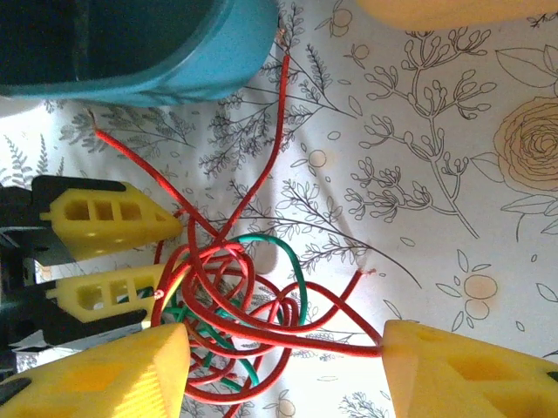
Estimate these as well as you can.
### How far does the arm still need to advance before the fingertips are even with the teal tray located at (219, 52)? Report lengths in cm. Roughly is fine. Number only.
8

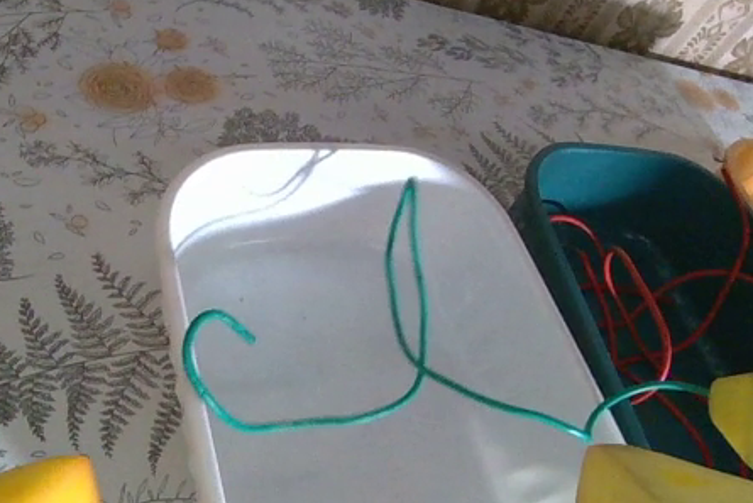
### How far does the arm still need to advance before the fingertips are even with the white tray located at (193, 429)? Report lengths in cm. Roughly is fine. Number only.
9

